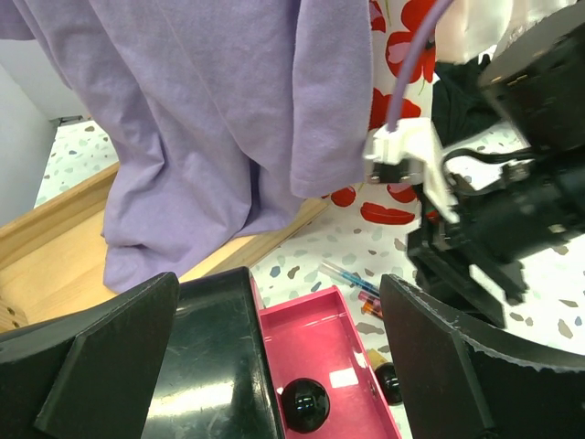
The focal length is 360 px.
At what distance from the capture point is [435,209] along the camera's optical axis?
0.238m

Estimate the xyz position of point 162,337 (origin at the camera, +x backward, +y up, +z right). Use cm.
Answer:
(-12.8, -4.1, -4.9)

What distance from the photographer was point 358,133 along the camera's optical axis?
22.7cm

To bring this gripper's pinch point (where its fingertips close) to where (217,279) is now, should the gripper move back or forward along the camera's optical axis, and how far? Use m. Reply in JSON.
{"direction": "forward", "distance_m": 0.083}

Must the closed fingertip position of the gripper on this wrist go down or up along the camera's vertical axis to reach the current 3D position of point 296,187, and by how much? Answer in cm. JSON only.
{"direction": "up", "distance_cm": 5.2}

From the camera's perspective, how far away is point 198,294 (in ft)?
0.729

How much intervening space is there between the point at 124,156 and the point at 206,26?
274 millimetres

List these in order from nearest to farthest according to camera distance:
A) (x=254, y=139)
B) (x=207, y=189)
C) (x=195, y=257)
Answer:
(x=254, y=139) → (x=207, y=189) → (x=195, y=257)

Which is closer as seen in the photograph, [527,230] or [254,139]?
[527,230]

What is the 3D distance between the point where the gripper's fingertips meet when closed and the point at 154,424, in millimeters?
109

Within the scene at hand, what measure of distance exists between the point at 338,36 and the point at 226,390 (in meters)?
0.193

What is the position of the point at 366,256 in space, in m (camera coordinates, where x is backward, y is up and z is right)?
(-0.437, -0.042, 0.084)

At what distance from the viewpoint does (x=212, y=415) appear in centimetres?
18.3

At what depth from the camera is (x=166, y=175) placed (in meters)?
0.423

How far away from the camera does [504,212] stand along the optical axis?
0.224 metres

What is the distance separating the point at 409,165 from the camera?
0.734 ft

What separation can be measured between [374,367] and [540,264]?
0.777 feet

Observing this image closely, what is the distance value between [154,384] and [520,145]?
0.573 metres

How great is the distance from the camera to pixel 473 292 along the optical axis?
242mm

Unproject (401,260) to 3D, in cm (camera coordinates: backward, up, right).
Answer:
(-43.0, -4.6, 12.5)

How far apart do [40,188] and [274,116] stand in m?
0.477

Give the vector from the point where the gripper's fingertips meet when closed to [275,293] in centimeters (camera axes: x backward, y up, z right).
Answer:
(-27.1, -5.8, -1.9)

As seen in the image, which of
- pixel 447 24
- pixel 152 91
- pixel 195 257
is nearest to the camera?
pixel 447 24

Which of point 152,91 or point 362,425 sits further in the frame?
point 152,91

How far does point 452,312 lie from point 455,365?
22 mm

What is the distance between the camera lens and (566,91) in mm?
174

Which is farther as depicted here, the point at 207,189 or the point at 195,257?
the point at 195,257
